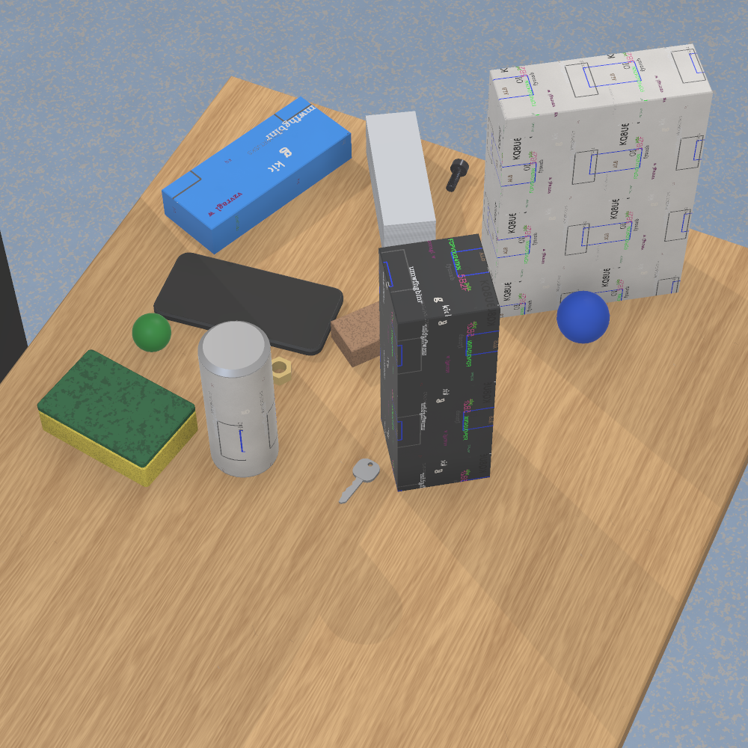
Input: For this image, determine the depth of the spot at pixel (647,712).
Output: 2.43m
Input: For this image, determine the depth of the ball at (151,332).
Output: 1.57m
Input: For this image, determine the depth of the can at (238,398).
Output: 1.43m
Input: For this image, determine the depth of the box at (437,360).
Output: 1.39m
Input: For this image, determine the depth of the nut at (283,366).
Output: 1.58m
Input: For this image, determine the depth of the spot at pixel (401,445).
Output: 1.46m
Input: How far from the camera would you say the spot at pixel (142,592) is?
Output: 1.45m
